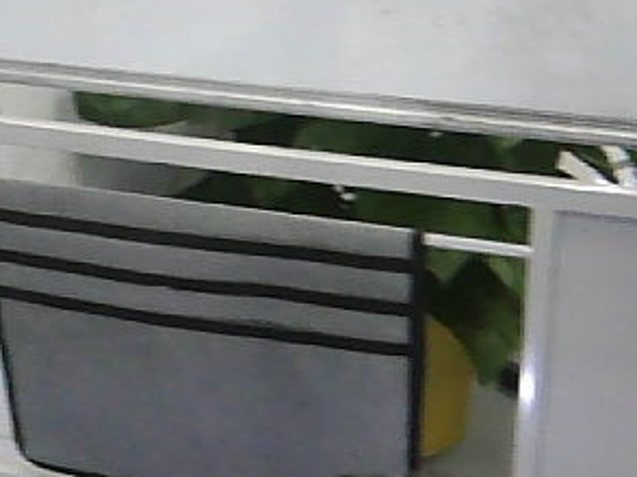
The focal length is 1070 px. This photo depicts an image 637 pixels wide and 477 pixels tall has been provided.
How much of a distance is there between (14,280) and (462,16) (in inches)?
18.63

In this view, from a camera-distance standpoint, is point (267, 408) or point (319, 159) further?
point (267, 408)

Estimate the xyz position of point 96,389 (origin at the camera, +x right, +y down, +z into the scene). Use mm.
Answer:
(-204, 140, 1002)

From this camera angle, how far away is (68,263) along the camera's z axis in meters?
0.959

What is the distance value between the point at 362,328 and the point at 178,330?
169mm

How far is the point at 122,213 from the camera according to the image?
925 millimetres

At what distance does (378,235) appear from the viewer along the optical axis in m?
0.856

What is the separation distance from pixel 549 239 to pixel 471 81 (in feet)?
0.442

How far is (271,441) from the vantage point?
957mm

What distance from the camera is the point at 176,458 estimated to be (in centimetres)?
100.2

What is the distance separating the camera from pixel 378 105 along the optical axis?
2.706ft

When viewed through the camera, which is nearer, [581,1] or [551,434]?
[581,1]

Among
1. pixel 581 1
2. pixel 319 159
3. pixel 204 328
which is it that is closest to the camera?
pixel 581 1

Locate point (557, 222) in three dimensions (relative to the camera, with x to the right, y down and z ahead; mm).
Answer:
(182, -12, 808)

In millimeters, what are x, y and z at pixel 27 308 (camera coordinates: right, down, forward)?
(-264, 65, 994)

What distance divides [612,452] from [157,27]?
50.3 cm

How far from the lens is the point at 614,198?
783 millimetres

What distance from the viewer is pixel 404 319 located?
2.854 ft

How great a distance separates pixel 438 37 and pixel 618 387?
311mm

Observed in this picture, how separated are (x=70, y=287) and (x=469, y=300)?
63.3cm

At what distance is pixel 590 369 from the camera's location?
2.775 feet

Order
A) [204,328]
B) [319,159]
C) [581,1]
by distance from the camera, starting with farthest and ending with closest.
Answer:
[204,328]
[319,159]
[581,1]

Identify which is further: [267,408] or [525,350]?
[267,408]
